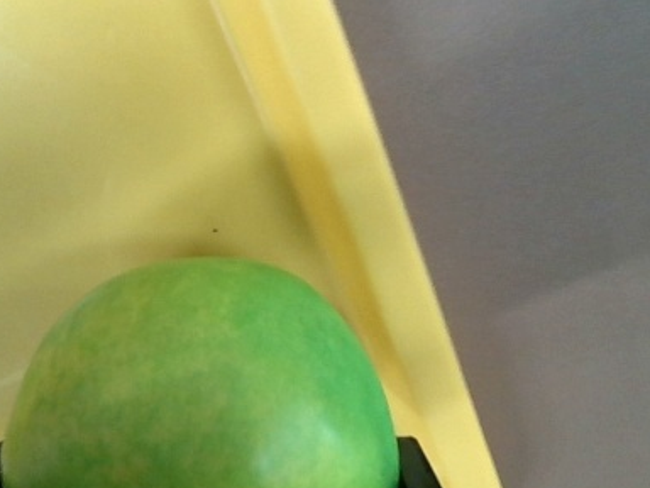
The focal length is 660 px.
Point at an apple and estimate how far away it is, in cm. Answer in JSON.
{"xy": [200, 448], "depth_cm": 10.9}
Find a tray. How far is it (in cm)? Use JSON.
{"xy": [31, 58], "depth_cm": 16.1}
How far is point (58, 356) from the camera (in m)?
0.12
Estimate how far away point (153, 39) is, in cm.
16.0
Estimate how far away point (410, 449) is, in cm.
14.0
